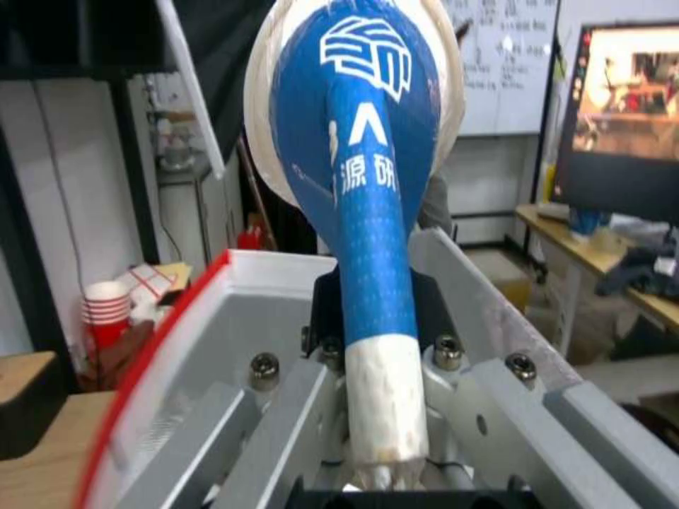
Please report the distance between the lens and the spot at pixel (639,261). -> The depth is 92.0 centimetres.
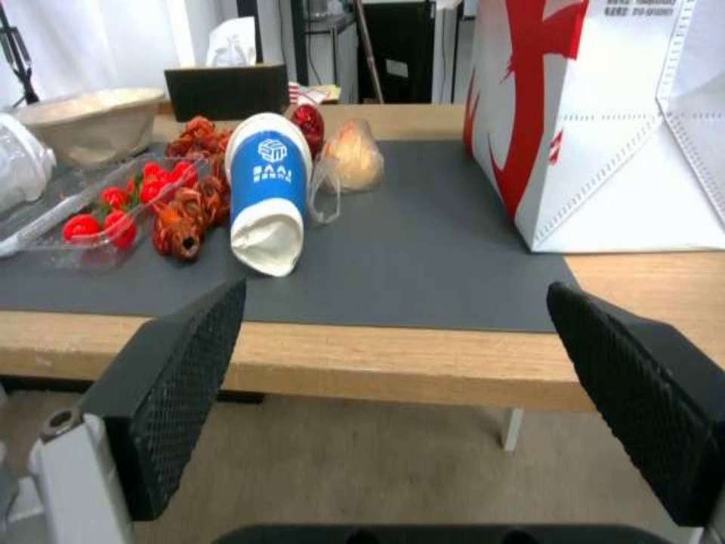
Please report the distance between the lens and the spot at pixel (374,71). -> The depth is 258.4 centimetres.
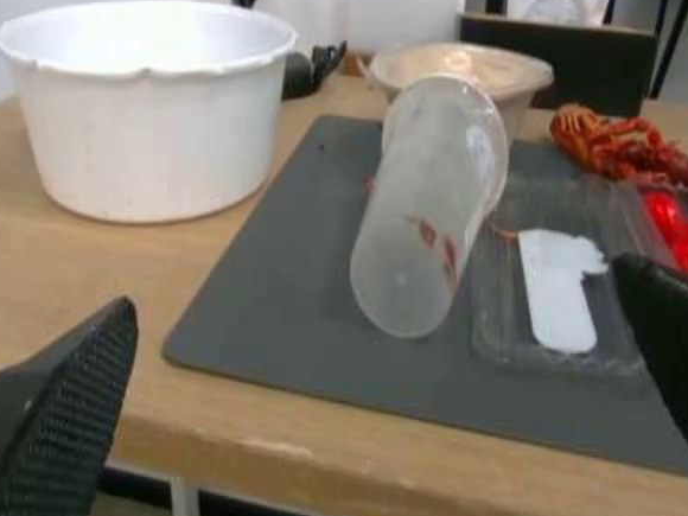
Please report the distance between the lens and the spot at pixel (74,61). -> The depth is 50.3 centimetres.
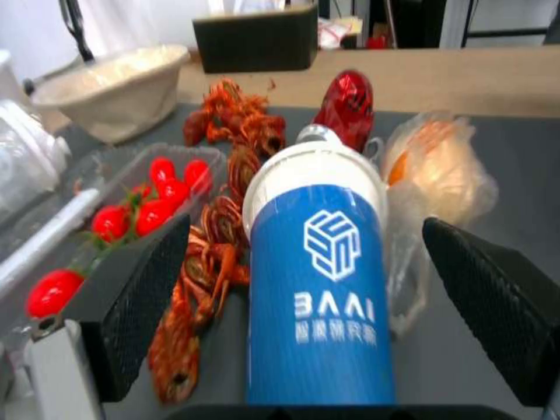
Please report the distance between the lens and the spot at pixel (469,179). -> The depth is 20.5 centimetres.
